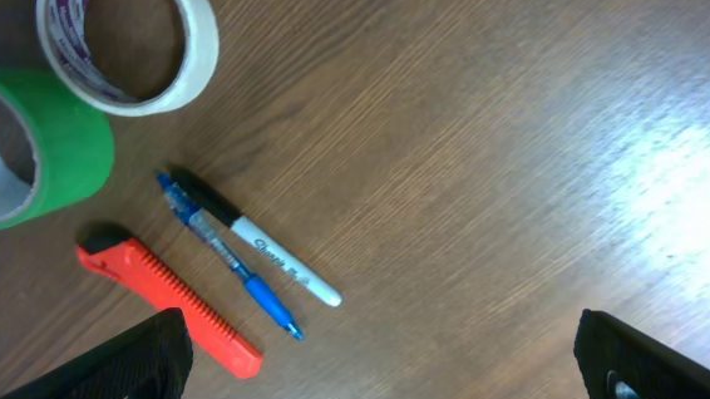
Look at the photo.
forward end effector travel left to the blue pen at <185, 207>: 16 centimetres
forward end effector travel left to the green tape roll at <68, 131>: 15 centimetres
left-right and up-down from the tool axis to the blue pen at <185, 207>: Left 13 centimetres and down 5 centimetres
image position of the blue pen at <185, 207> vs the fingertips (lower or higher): Higher
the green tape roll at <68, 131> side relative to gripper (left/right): Left
